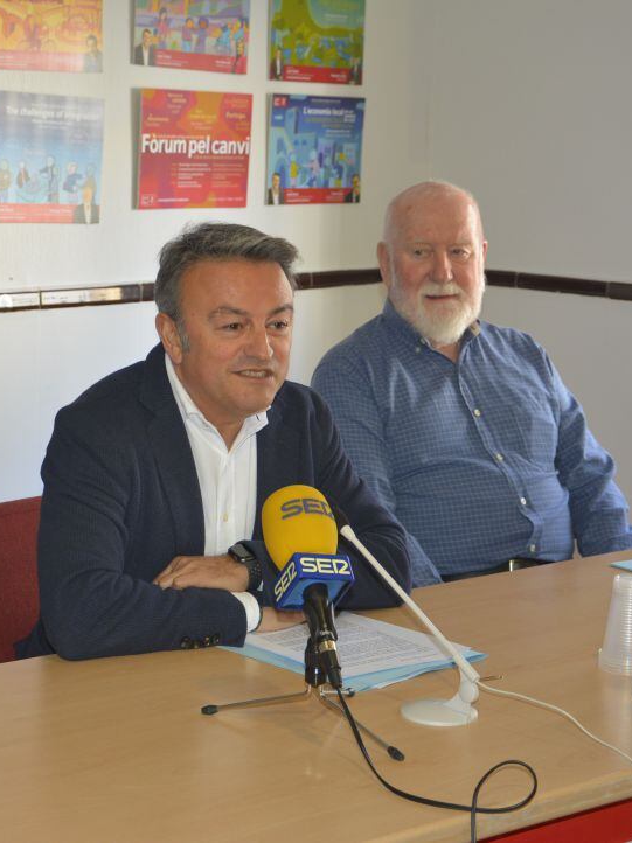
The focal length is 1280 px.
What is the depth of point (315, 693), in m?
1.729
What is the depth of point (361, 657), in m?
1.959
